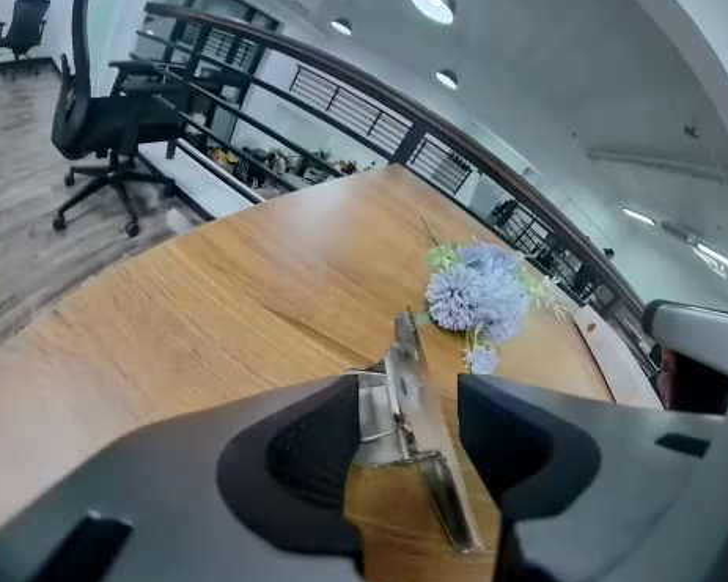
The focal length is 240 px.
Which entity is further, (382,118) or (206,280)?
(382,118)

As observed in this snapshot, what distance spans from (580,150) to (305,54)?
23.179 ft

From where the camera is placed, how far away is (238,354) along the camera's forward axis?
12.7 cm

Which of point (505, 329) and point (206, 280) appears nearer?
point (206, 280)

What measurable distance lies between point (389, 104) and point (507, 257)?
854 mm

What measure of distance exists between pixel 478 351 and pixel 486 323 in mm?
28

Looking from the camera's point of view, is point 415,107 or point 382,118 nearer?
point 415,107

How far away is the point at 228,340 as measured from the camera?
0.424ft

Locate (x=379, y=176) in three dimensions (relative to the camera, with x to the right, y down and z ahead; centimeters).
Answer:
(2.9, -25.3, 49.1)

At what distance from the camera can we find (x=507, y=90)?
3786 mm

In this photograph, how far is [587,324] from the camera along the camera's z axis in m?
0.465

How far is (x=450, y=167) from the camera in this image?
596.6 cm

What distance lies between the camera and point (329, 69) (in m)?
0.719

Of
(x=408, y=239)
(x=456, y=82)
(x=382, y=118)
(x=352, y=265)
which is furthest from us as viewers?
(x=382, y=118)

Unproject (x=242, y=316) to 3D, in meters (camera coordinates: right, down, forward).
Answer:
(-0.074, 0.017, 0.143)

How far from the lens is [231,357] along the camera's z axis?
0.408 ft

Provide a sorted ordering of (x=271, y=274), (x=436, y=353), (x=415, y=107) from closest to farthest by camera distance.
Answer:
(x=271, y=274) < (x=436, y=353) < (x=415, y=107)

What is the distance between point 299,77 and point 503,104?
19.927 ft

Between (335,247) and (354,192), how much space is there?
0.535ft

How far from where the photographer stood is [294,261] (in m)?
0.195

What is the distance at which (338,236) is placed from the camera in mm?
250

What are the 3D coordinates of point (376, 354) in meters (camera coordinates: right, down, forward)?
(0.008, 0.046, 0.170)

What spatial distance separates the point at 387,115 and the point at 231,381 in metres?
7.235
